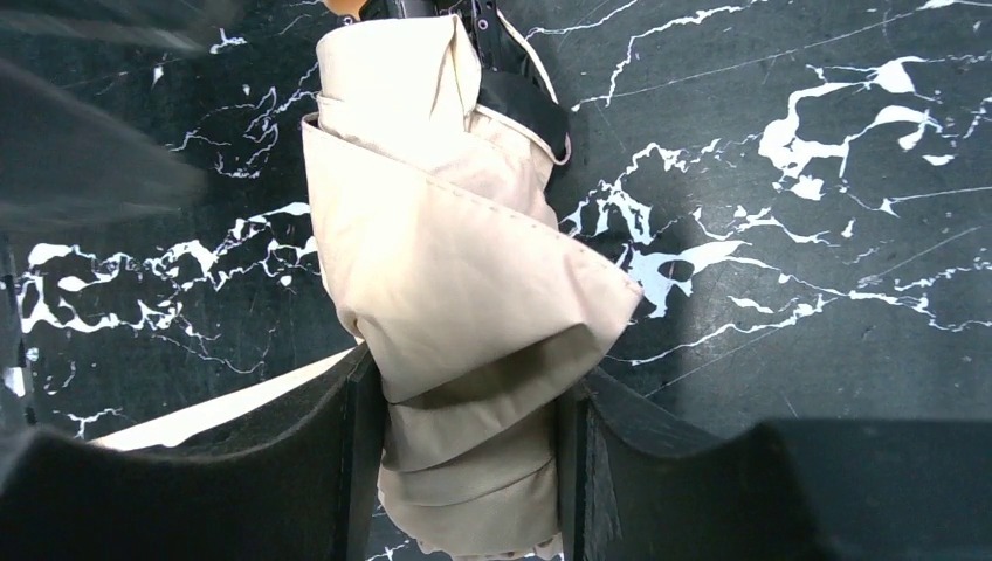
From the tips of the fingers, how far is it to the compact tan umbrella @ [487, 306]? 68 mm from the fingertips.
